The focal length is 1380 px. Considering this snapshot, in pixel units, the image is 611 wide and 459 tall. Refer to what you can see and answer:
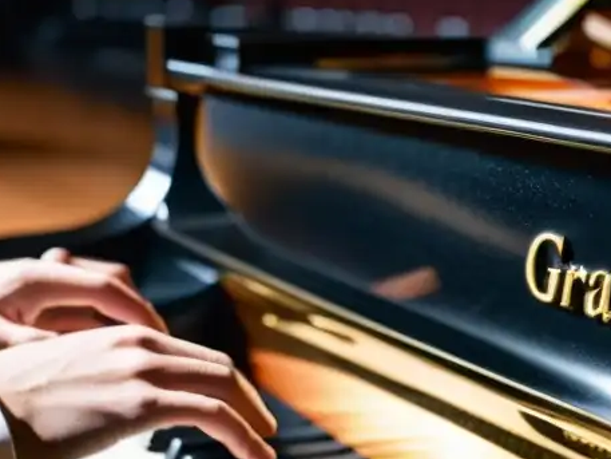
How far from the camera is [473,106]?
135cm

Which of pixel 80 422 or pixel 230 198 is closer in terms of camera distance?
pixel 80 422

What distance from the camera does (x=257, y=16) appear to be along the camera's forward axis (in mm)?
11365

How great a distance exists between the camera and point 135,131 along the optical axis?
34.4ft

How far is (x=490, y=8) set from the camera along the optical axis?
9366mm

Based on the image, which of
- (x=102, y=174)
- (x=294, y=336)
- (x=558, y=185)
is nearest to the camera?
(x=558, y=185)

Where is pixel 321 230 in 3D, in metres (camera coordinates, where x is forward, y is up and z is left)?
(1.66, 0.00, -0.02)

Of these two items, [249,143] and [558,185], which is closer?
[558,185]

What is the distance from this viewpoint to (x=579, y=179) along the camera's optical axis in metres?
1.21

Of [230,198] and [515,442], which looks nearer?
[515,442]

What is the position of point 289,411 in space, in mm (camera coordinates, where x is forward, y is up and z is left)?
(1593, -211, 19)

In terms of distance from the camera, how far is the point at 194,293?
5.87 ft

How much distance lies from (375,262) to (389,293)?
6 centimetres

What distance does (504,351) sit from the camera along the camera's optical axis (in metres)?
1.28

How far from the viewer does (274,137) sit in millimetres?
1773

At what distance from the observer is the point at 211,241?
184cm

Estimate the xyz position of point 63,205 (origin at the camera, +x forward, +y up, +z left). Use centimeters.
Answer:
(717, 12, 124)

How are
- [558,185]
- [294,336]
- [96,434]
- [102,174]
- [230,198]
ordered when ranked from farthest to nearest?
[102,174] > [230,198] > [294,336] > [558,185] > [96,434]

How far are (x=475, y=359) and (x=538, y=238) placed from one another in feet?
0.42

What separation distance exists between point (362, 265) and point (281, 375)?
0.59 ft

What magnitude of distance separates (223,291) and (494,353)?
0.56 meters

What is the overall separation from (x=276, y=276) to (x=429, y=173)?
30 centimetres

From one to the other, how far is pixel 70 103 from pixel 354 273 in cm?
1128
